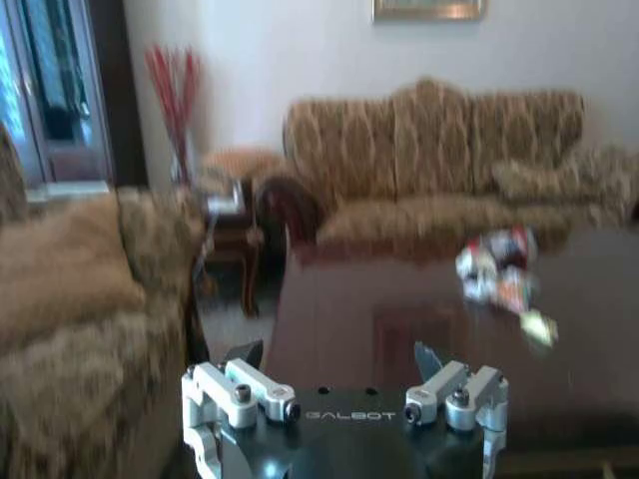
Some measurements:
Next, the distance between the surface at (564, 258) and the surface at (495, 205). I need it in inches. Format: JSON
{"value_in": 37.9}
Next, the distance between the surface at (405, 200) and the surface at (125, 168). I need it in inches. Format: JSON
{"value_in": 79.5}
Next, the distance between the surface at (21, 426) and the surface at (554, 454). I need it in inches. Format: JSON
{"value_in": 37.0}
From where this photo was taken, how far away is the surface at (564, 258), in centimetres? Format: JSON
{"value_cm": 105.4}
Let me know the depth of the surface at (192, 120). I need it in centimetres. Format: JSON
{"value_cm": 255.7}
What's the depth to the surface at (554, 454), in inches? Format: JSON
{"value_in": 21.3}
